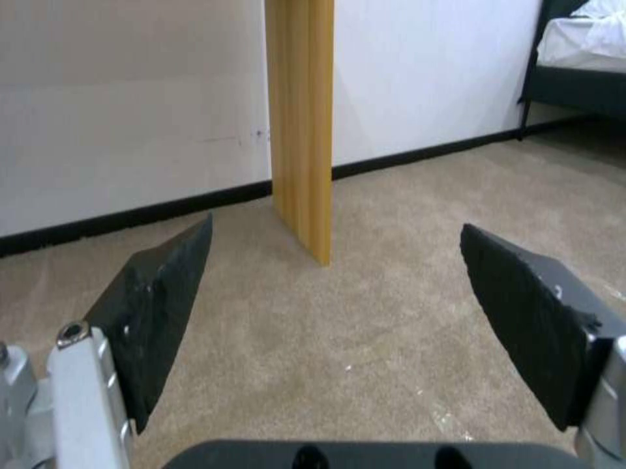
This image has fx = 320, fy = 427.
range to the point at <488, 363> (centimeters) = 65.9
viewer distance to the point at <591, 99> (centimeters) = 158.4
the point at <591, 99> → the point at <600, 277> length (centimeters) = 110.4
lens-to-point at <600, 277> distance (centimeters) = 88.0
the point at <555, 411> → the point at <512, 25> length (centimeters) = 204.8
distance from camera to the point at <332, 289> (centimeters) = 84.2
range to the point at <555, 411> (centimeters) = 9.2
